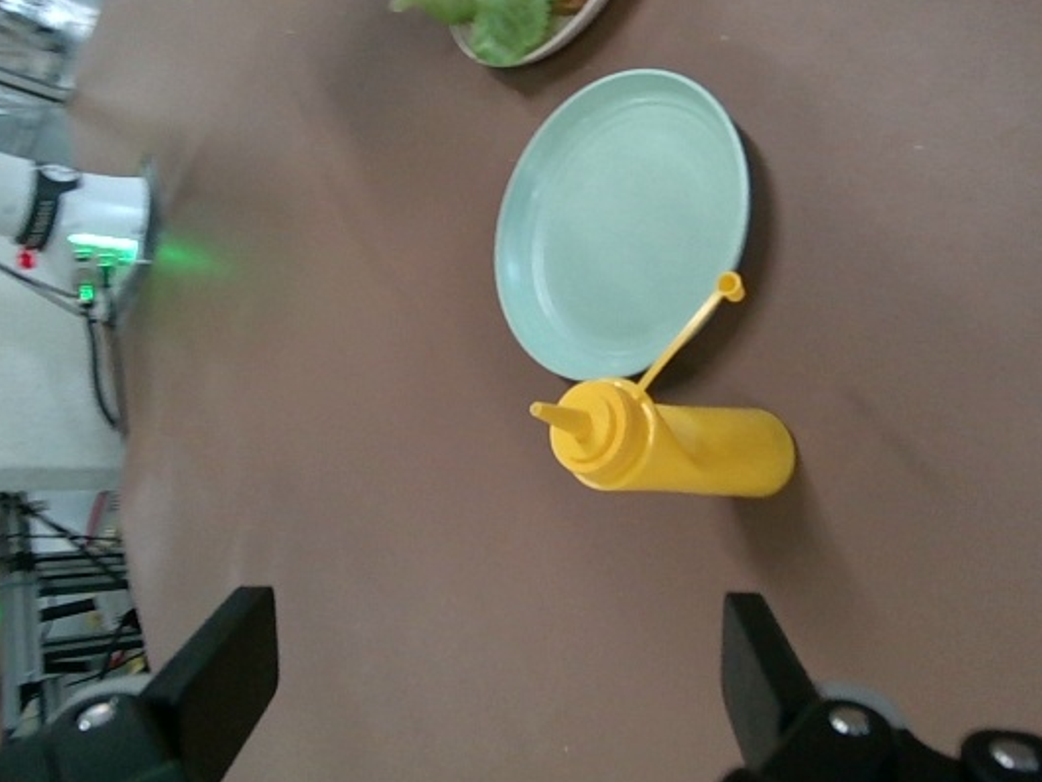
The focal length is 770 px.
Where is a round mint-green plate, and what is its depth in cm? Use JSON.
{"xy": [623, 213], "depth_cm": 49.2}
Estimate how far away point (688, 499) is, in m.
0.434
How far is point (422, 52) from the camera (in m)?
0.692
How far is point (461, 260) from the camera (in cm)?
60.9
